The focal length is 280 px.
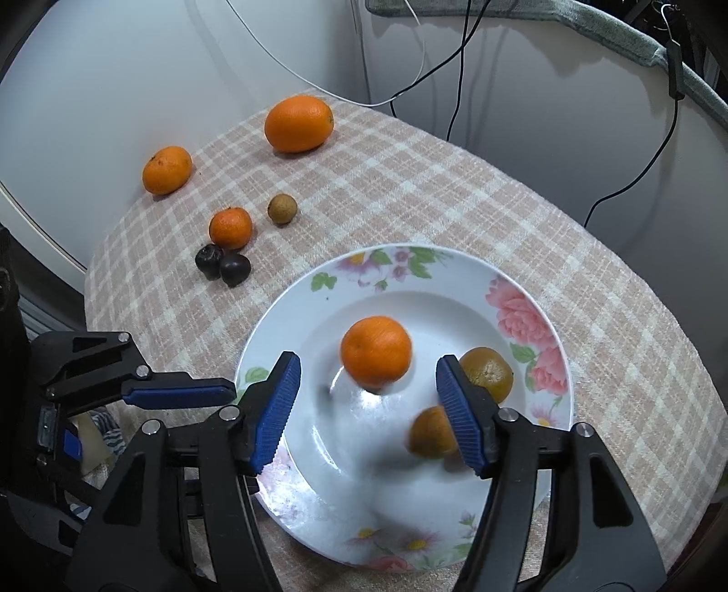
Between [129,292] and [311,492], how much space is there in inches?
10.49

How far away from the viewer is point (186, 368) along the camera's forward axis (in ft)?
0.575

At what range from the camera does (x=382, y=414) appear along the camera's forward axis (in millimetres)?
146

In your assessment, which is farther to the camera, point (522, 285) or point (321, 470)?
point (522, 285)

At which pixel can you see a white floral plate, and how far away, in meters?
[514,310], 0.142 meters

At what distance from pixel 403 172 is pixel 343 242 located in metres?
0.094

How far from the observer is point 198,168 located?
12.13 inches

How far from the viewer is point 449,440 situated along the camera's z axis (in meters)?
0.114

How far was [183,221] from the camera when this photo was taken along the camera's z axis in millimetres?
256

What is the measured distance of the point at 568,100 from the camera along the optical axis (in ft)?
0.697

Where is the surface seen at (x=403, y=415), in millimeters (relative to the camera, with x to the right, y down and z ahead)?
(21, 71, 144)

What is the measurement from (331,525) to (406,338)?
105mm

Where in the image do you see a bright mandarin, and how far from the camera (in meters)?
(376, 350), 0.131 meters

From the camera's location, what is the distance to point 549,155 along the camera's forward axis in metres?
0.294

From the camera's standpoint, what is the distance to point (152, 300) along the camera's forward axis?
21.0 centimetres

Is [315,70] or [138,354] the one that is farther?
[315,70]

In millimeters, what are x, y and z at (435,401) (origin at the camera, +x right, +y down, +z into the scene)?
(39, 64, 145)

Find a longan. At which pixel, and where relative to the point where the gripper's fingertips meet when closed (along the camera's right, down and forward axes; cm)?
[282,209], offset (-6.8, -10.0, 8.6)

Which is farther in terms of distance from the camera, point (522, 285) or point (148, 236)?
point (148, 236)

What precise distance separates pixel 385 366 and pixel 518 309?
8.1 cm
